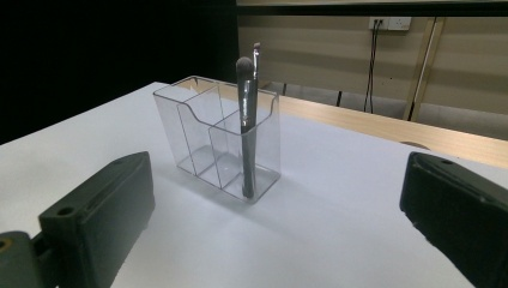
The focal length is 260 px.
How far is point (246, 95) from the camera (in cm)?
26.4
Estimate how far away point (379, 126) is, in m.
0.408
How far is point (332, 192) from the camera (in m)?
0.271
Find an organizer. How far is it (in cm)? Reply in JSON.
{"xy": [204, 136], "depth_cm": 25.5}
